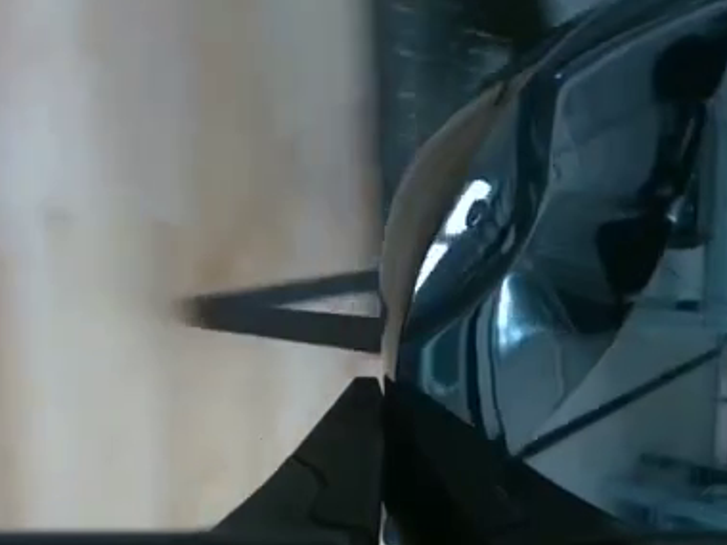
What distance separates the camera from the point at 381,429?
0.277 feet

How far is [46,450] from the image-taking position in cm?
28.6

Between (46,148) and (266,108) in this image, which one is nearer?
(46,148)

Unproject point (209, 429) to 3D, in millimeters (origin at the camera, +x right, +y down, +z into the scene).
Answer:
(-90, 92, 356)

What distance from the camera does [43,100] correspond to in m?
0.29

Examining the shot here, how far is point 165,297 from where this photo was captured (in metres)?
0.34

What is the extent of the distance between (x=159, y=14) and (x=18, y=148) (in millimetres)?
110

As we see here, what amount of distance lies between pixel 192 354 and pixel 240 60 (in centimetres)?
17.7

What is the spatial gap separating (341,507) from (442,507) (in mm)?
14

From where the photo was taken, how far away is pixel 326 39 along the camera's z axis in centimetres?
42.7

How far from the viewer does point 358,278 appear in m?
0.45

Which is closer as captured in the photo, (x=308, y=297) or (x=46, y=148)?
(x=46, y=148)

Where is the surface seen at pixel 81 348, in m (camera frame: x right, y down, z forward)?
(-0.141, 0.038, 0.300)

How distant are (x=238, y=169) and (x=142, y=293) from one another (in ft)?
0.32

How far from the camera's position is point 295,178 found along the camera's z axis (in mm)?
406

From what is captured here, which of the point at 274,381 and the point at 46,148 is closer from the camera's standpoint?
the point at 46,148

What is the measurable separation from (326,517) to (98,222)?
0.28 metres

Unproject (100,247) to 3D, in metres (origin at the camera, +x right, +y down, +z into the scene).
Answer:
(-0.133, -0.013, 0.308)

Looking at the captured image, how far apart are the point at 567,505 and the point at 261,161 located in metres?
0.34

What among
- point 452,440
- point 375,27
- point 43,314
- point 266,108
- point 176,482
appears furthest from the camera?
point 375,27

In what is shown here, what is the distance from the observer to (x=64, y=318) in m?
0.29

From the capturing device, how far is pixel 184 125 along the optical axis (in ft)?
1.13

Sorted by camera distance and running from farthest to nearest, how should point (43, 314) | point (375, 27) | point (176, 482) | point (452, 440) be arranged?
1. point (375, 27)
2. point (176, 482)
3. point (43, 314)
4. point (452, 440)
